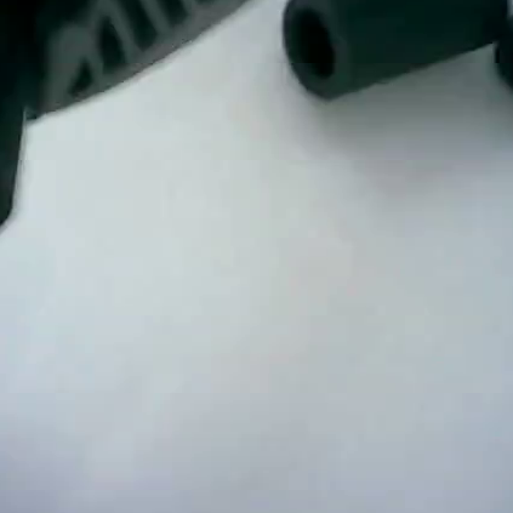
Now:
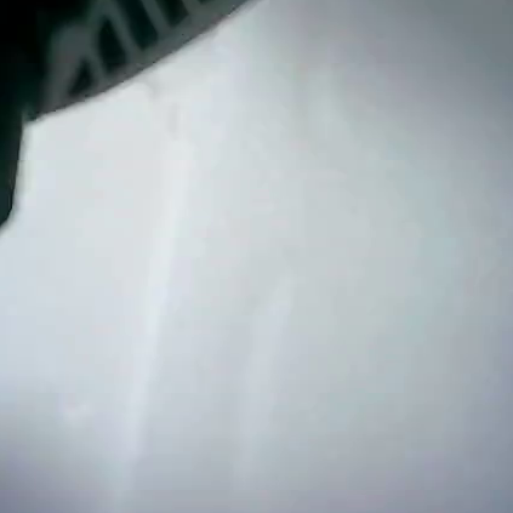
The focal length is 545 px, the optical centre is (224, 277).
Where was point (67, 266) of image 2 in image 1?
out of view
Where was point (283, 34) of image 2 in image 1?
[343, 493]
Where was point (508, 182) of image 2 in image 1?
out of view
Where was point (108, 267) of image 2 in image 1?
out of view
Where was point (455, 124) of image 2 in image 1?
out of view
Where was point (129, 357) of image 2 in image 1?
out of view
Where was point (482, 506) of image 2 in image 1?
out of view
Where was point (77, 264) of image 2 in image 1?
out of view
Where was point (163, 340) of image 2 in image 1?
out of view
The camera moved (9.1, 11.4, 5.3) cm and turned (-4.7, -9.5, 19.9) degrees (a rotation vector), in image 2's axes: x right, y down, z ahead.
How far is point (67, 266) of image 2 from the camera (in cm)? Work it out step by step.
Same point in image 1: out of view, so can't triangulate
Estimated depth ≈ 19.2 cm
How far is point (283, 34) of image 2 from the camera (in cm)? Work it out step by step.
Same point in image 1: (343, 493)
Lens distortion: small
With the camera's turn undone = (343, 493) rotated by (4.7, 9.5, -19.9) degrees = (499, 385)
Parallax in y = 385 − 34 = 351 px
Pixels from centre = 385 − 277 = 108 px
Depth = (focal length × move down − pixels from centre × move ahead) ÷ parallax = (545 × 11.4 − 108 × 5.3) ÷ 351 = (6213 − 572.4) ÷ 351 = 5640.6 ÷ 351 = 16.1 cm
